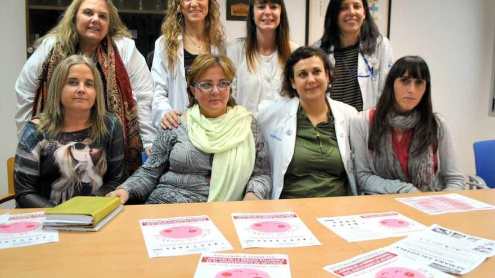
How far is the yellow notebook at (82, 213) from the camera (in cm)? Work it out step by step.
Edge pixels: (45, 211), (113, 211)
Real size ≈ 24.0 cm
Apparent size = 113 − 45 = 68 px
Focal length ≈ 390 px
Depth = focal length × real size / apparent size = 390 × 24.0 / 68 = 137.6 cm
